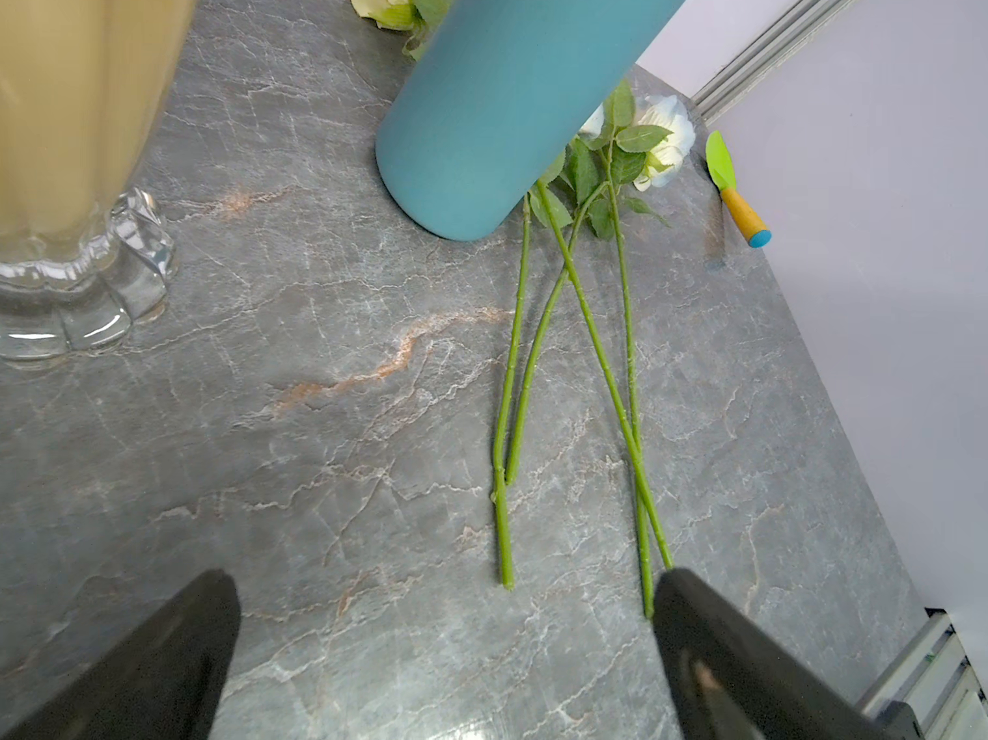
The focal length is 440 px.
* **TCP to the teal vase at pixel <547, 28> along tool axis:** 16.5 centimeters
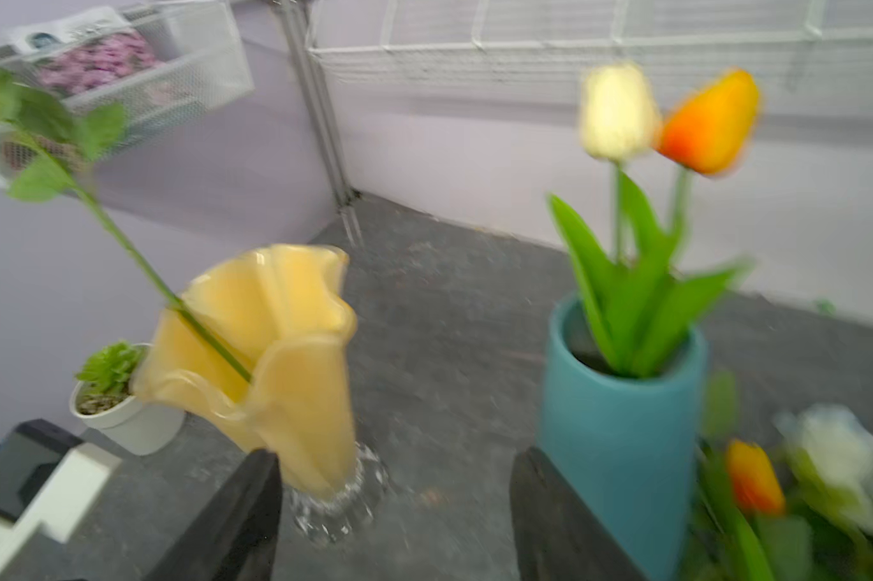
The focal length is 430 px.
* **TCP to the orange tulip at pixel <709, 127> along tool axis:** 13.4 centimeters
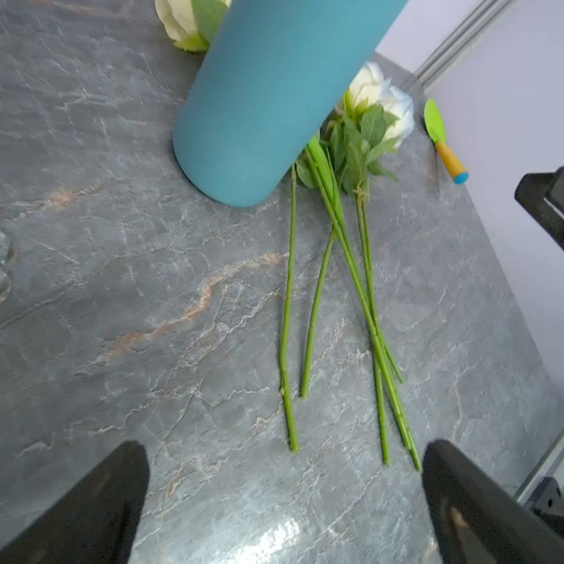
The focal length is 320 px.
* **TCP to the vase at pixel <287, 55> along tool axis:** 15.4 centimeters
